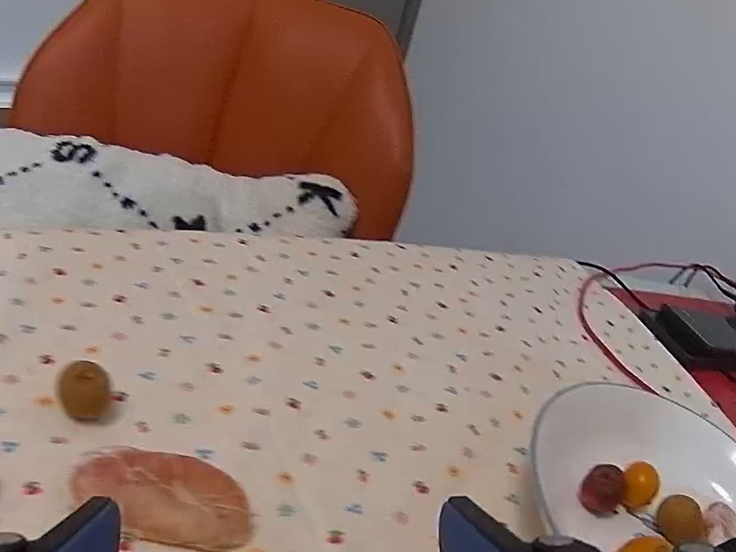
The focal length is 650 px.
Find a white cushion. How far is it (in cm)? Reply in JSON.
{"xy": [135, 187], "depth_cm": 66.0}
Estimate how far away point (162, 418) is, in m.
0.303
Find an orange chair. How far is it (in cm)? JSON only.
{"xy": [222, 70], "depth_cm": 72.8}
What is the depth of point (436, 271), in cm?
50.2
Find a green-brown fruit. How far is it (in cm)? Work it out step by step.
Position in the image: (83, 389)
Edge pixels: (84, 360), (84, 420)
Apparent size = 420 - 360 = 60 px
Real size ≈ 2.7 cm
Depth = focal length · real size / apparent size = 650 · 2.7 / 60 = 29.3 cm
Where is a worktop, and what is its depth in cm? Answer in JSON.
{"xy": [205, 313], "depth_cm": 38.1}
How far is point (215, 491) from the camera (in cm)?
25.3
